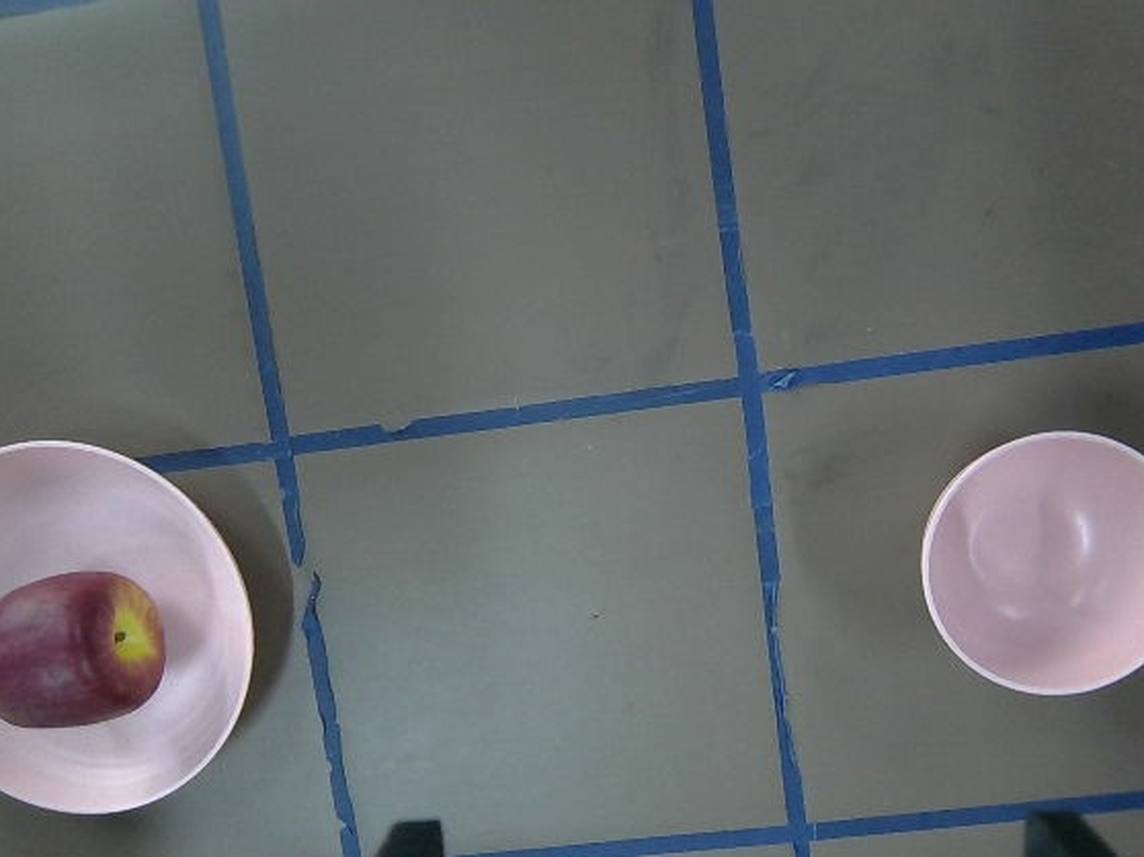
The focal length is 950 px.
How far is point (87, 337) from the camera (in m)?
0.49
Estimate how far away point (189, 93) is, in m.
0.47
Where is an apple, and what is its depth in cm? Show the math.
Position in the image: (83, 646)
Edges: (82, 573), (82, 724)
Span in pixels = 724 − 573 = 151 px
Physical span ≈ 7.1 cm
Distance = focal length × physical span ÷ span in pixels = 950 × 7.1 ÷ 151 = 44.7 cm
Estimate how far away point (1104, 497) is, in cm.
45.0
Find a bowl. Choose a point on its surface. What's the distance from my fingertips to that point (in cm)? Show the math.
Where the fingertips would meet: at (729, 838), depth ≈ 16.0 cm
Bowl: at (1056, 542), depth ≈ 47.0 cm
Forward = object depth − fingertip depth = 47.0 − 16.0 = 31.0 cm
Right of the fingertips ≈ 18.5 cm
Down from the fingertips ≈ -3.5 cm
Total distance = √(forward² + right² + down²) = √(31.0² + 18.5² + (-3.5)²) = 36.3 cm
